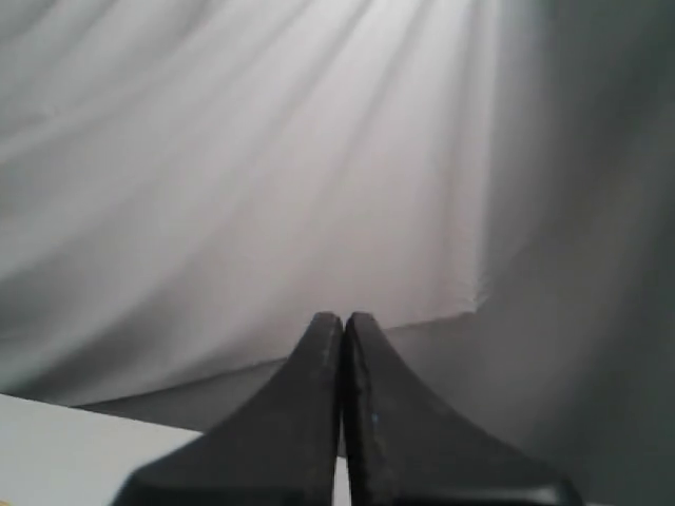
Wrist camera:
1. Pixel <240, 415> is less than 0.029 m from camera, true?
no
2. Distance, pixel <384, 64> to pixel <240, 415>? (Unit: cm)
98.2 cm
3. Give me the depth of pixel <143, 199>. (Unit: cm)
It's about 97.4 cm away.
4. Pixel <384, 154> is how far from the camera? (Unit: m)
It's roughly 1.011 m from the lens.
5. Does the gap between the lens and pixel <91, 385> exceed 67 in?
no
